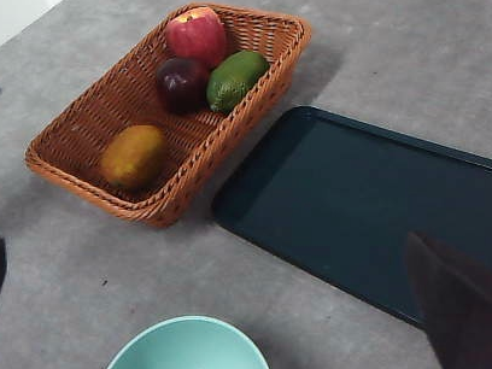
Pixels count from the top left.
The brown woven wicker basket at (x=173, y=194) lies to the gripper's left.
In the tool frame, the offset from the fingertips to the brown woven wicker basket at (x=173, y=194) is 28 mm left, 156 mm down and 305 mm forward.
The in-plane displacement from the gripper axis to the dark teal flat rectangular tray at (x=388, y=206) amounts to 154 mm right and 163 mm down.
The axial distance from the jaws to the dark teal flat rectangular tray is 296 mm.
